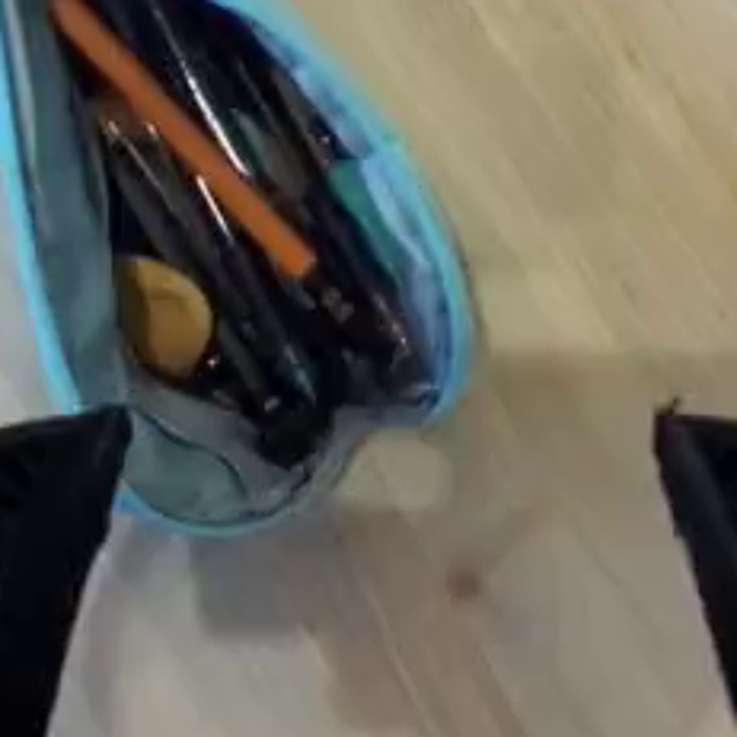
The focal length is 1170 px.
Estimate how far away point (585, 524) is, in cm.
38.4
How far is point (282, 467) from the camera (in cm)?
34.9
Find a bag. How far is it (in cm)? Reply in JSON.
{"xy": [208, 489], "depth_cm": 32.3}
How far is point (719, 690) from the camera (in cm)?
38.1
